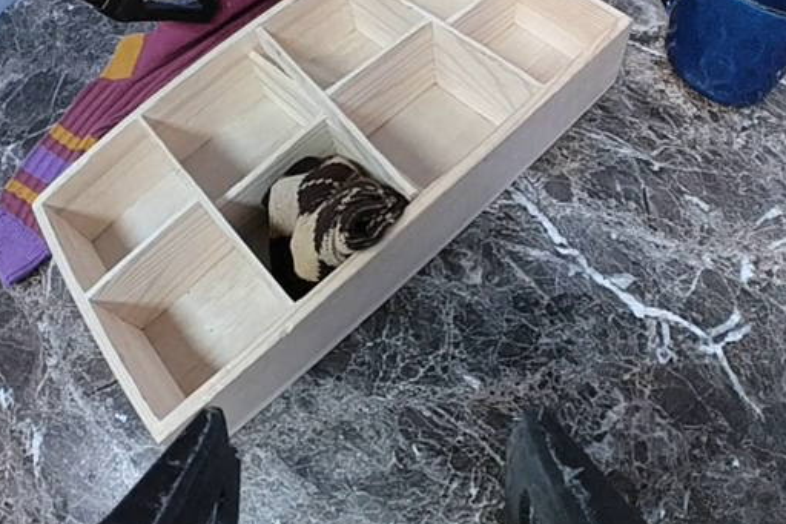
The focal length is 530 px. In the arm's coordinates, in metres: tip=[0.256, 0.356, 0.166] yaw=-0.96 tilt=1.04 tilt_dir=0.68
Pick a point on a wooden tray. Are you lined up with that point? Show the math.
Wooden tray: pixel (435, 60)
Going straight down, the gripper lands at: (415, 441)
Gap right in the picture ≈ 0.018 m
Gap up in the picture ≈ 0.201 m
Picture right, in the arm's axes = (cos(yaw), sin(yaw)) = (cos(-0.96), sin(-0.96)) = (0.574, -0.819)
Picture up, in the arm's axes = (-sin(yaw), cos(yaw)) = (0.819, 0.574)
Move = gap right × picture right + gap up × picture up = 0.018 × (0.574, -0.819) + 0.201 × (0.819, 0.574) = (0.175, 0.101) m
Target = tip + move = (0.256, 0.356) + (0.175, 0.101) = (0.431, 0.457) m
Length of the move = √(0.175² + 0.101²) = 0.202 m
Lined up (within 0.02 m)? 0.202 ≥ 0.02, so no
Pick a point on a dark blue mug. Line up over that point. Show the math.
Dark blue mug: pixel (745, 3)
Going straight down, the gripper lands at: (415, 441)
Gap right in the picture ≈ 0.180 m
Gap up in the picture ≈ 0.183 m
Picture right, in the arm's axes = (cos(yaw), sin(yaw)) = (cos(-0.96), sin(-0.96)) = (0.574, -0.819)
Picture up, in the arm's axes = (-sin(yaw), cos(yaw)) = (0.819, 0.574)
Move = gap right × picture right + gap up × picture up = 0.180 × (0.574, -0.819) + 0.183 × (0.819, 0.574) = (0.253, -0.042) m
Target = tip + move = (0.256, 0.356) + (0.253, -0.042) = (0.509, 0.314) m
Length of the move = √(0.253² + (-0.042)²) = 0.256 m
Lined up already (within 0.02 m)? 0.256 ≥ 0.02, so no
